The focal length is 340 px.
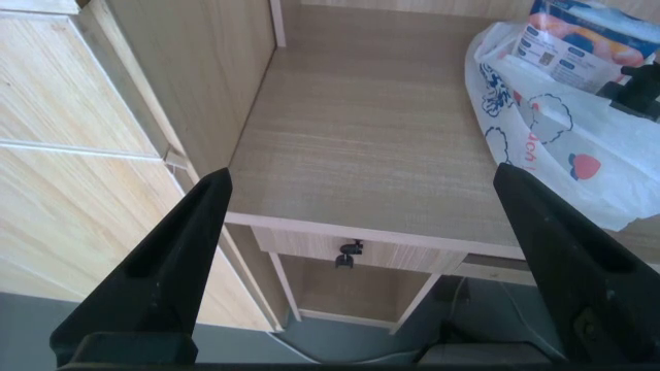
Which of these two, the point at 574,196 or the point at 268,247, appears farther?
the point at 268,247

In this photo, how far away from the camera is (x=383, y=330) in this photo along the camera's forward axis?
3.151ft

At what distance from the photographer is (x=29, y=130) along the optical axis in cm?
28.1

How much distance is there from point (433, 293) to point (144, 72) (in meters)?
0.976

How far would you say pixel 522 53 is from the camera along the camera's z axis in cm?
40.3

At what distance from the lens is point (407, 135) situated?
1.500 feet

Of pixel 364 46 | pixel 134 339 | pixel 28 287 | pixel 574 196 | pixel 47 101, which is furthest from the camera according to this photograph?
pixel 28 287

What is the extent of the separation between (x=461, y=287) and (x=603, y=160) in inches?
30.87

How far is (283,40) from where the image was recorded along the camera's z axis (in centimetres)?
55.1

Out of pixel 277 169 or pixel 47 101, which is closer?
pixel 47 101

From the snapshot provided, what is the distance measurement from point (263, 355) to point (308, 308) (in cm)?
19.4

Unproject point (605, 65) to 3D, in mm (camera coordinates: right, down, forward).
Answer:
(302, -139, 370)

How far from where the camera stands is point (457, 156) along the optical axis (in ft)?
1.438

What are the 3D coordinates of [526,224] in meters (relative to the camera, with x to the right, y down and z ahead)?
(0.063, 0.010, 0.108)

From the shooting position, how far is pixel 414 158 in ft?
1.428

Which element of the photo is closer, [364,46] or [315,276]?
[364,46]

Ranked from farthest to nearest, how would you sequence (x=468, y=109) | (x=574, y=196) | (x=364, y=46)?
(x=364, y=46)
(x=468, y=109)
(x=574, y=196)

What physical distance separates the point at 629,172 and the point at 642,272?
0.317 metres

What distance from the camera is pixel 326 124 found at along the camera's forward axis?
0.466 m

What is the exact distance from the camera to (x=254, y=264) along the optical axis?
577 mm

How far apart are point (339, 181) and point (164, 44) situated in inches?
9.05

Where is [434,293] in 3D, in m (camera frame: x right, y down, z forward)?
(0.315, 0.302, 1.019)

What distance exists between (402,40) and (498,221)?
0.356m
